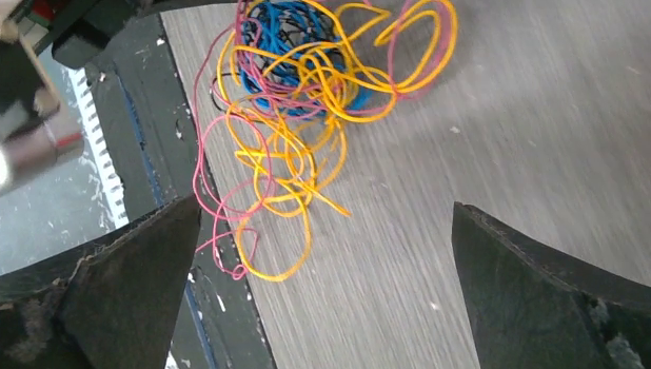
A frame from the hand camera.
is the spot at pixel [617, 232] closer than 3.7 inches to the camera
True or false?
False.
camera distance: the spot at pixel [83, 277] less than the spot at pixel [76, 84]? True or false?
True.
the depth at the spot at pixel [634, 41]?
7.1 inches.
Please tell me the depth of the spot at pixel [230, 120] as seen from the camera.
12.1 inches.
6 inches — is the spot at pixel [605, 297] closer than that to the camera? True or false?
True.
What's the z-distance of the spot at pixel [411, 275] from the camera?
9.9 inches.
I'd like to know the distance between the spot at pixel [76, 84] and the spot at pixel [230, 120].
7.1 inches.
